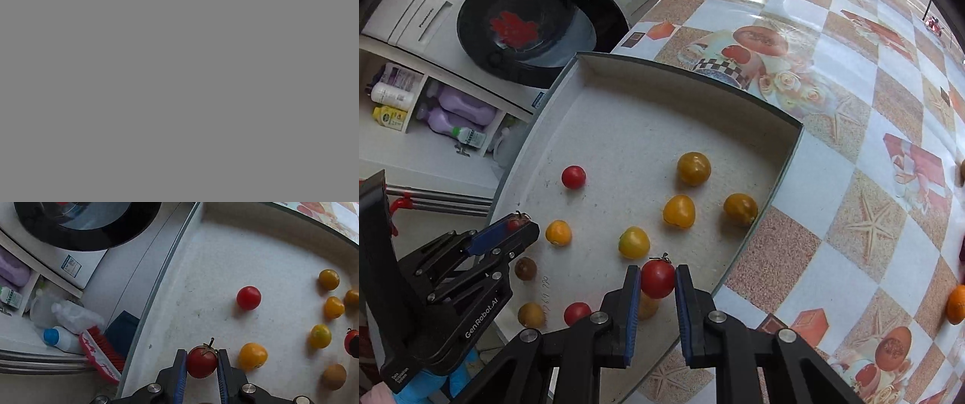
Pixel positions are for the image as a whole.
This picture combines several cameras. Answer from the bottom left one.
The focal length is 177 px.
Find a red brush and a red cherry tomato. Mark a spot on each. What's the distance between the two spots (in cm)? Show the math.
Red brush: at (102, 353), depth: about 50.2 cm
Red cherry tomato: at (202, 361), depth: about 10.8 cm
Offset in the image plane: about 34.8 cm
Depth offset = 50.2 - 10.8 = 39.4 cm
Total distance = sqrt(offset in the image plane^2 + depth offset^2) = sqrt(34.8^2 + 39.4^2) = 52.6 cm
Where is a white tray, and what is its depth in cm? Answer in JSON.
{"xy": [223, 251], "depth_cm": 16.9}
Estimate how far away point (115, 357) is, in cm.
55.4
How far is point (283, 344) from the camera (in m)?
0.14
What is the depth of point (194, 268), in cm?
16.4
